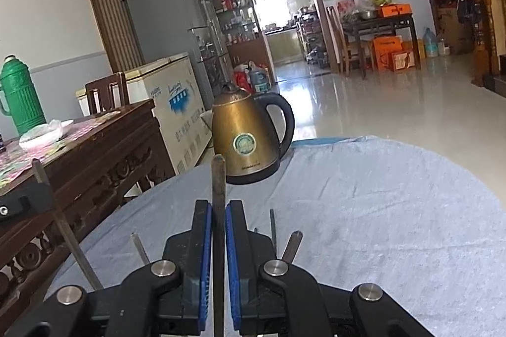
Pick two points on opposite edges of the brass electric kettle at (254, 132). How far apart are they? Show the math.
Real span ≈ 22.5 cm
Opposite edges: (237, 86), (270, 175)
Span in pixels = √((270 − 237)² + (175 − 86)²) = 95 px
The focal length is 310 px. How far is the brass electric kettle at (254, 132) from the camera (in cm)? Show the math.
Depth = focal length × real span / span in pixels = 310 × 22.5 / 95 = 73.4 cm
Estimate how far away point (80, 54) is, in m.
2.238
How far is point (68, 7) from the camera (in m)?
2.137
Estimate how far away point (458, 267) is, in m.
0.281
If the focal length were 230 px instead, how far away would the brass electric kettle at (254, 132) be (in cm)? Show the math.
Depth = focal length × real span / span in pixels = 230 × 22.5 / 95 = 54.5 cm
